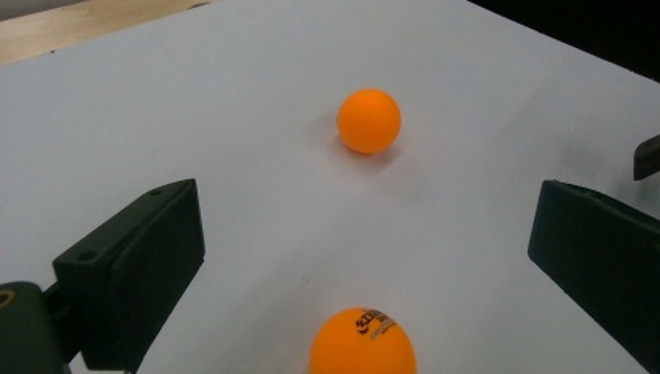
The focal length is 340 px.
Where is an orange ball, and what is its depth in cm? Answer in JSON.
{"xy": [360, 346], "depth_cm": 11.5}
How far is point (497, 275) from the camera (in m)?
0.184
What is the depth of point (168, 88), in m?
0.238
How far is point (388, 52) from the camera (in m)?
0.309
